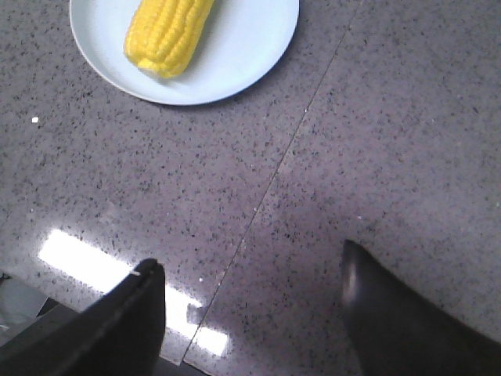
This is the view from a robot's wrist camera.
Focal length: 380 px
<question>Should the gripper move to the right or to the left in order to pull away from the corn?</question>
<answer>right</answer>
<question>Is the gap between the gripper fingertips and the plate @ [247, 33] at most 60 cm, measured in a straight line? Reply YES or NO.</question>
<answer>YES</answer>
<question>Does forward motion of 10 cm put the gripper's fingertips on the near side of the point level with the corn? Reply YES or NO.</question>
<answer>YES</answer>
